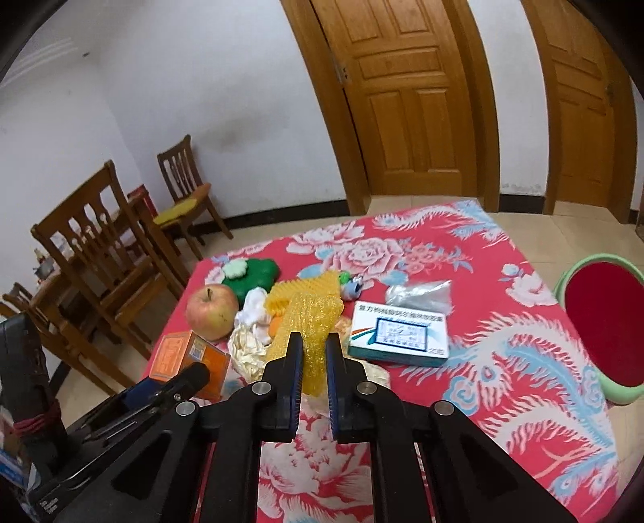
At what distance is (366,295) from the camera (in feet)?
0.962

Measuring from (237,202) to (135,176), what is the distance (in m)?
1.236

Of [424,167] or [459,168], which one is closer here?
[459,168]

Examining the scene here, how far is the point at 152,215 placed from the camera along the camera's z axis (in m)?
1.806

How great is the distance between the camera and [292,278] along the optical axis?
14.35 inches

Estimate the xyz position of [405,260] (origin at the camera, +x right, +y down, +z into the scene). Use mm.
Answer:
(119, -20, 318)

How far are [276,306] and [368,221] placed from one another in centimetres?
25.5

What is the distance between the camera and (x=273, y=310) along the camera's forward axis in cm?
24.1

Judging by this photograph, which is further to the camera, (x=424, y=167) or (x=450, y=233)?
(x=424, y=167)

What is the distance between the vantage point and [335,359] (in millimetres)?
95

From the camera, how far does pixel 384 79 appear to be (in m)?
1.132

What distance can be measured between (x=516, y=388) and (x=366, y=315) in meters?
0.159

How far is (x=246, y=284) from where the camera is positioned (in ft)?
1.131

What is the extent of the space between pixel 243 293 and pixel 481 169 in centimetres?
154.0

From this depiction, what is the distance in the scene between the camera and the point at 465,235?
1.040ft

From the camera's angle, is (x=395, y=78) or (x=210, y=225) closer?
(x=395, y=78)

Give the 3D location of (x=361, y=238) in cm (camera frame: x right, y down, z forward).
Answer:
(7.1, -5.9, 39.0)

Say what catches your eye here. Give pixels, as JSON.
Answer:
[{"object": "yellow foam net", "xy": [312, 322]}]
